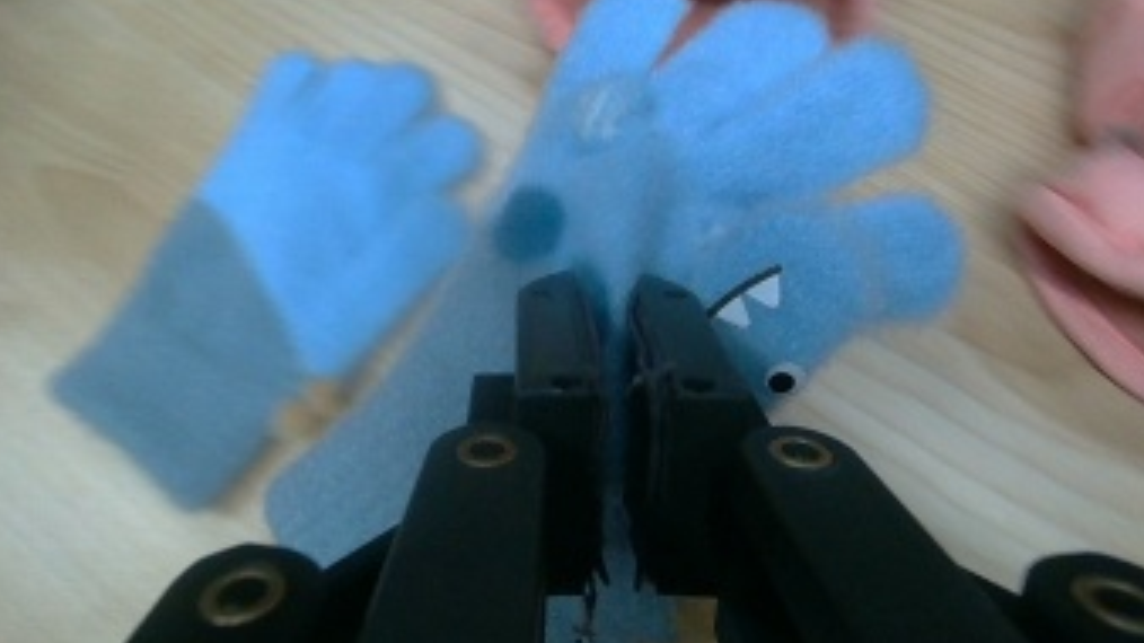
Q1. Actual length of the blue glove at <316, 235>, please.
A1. 13.2 cm

